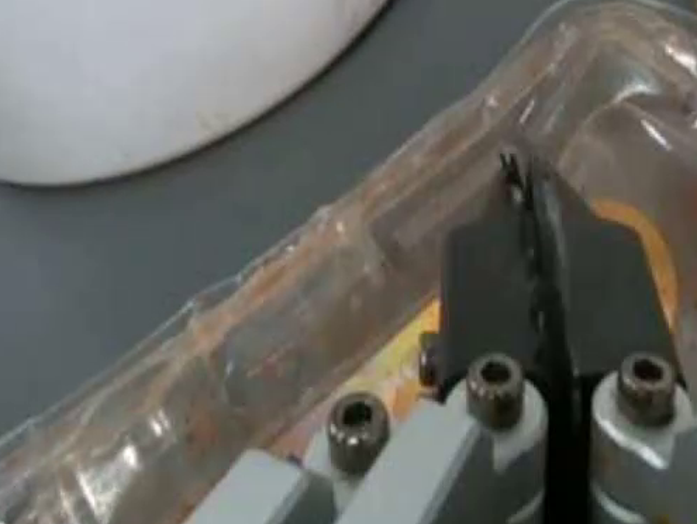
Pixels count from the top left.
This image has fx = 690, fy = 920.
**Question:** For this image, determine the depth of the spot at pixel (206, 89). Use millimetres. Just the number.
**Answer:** 190

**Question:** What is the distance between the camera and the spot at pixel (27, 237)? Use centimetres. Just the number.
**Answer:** 21.3

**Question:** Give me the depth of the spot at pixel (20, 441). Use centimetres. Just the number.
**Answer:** 17.5

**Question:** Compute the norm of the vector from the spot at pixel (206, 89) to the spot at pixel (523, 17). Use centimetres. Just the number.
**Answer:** 9.1

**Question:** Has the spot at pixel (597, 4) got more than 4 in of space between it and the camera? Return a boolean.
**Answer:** true

